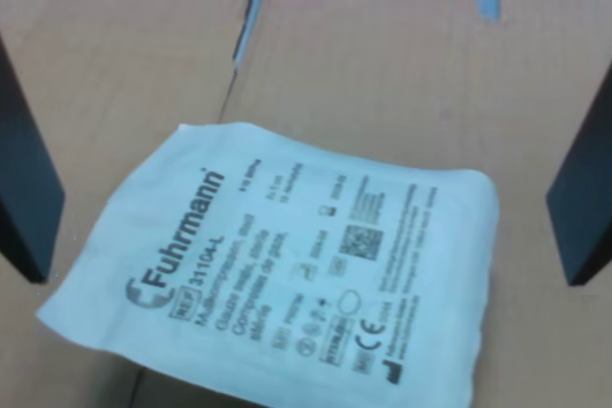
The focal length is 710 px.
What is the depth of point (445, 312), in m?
0.148
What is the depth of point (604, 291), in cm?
18.3
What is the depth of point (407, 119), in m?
0.223
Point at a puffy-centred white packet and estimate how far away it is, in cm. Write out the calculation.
Position in the image: (274, 271)
Endpoints: (110, 200), (479, 327)
Size in the image = √((479 − 110)² + (327 − 200)²) = 390 px
Real size ≈ 9.1 cm
Distance = focal length × real size / size in the image = 710 × 9.1 / 390 = 16.6 cm
